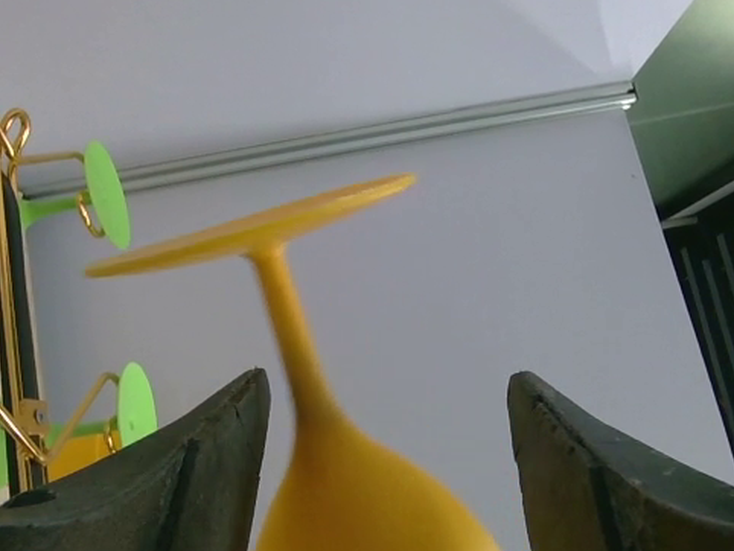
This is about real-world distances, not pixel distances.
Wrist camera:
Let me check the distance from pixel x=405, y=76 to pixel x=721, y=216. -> 203.8 centimetres
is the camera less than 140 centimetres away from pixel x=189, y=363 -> Yep
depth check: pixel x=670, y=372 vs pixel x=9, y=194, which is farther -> Pixel x=670, y=372
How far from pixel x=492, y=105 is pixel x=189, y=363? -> 61.2 centimetres
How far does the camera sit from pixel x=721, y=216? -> 233.6 centimetres
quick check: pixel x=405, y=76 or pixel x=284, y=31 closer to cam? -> Pixel x=284, y=31
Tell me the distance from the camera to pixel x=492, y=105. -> 95.1 centimetres
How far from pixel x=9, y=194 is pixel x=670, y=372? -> 88.5 centimetres
